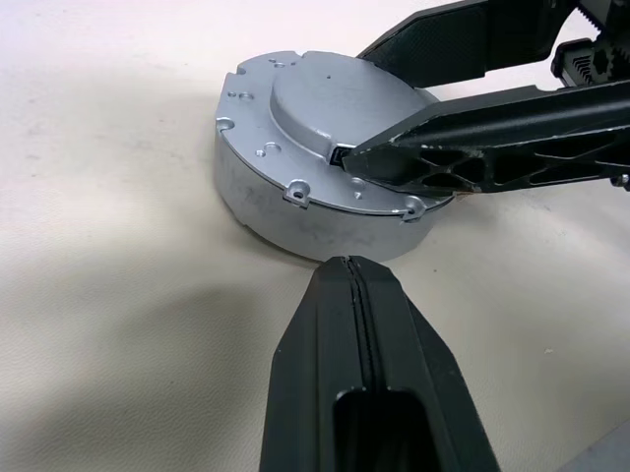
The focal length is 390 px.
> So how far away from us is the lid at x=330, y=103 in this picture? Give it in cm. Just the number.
12.6
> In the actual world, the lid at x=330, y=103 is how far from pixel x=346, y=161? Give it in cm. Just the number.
2.6
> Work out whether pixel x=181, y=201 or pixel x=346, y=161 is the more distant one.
pixel x=181, y=201
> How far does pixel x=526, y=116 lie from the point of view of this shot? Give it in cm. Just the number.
8.8
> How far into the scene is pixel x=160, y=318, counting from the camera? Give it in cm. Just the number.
11.1
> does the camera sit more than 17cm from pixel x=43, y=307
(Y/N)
N
